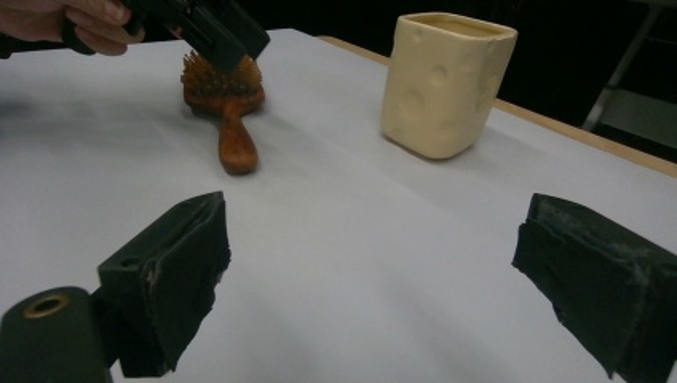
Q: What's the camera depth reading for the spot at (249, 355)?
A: approximately 164mm
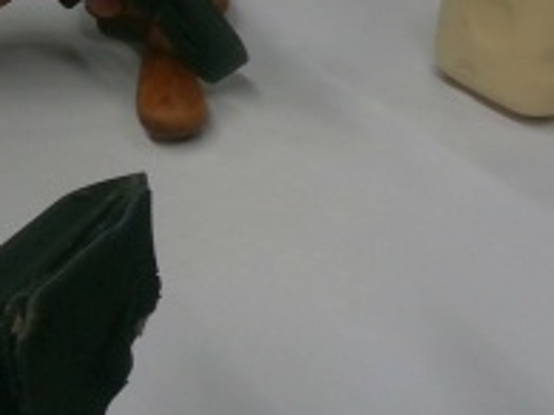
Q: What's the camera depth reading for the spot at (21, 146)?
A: approximately 279mm
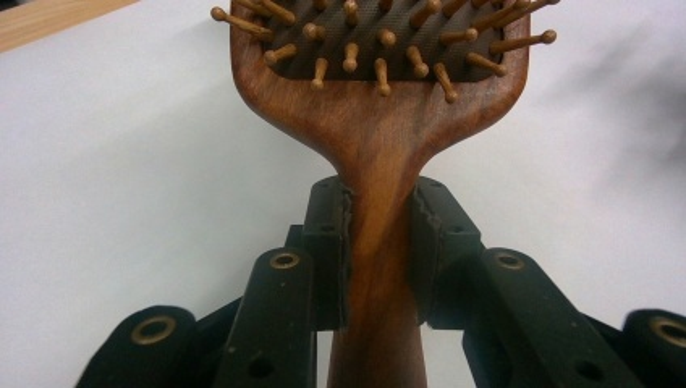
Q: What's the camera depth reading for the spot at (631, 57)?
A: approximately 320mm
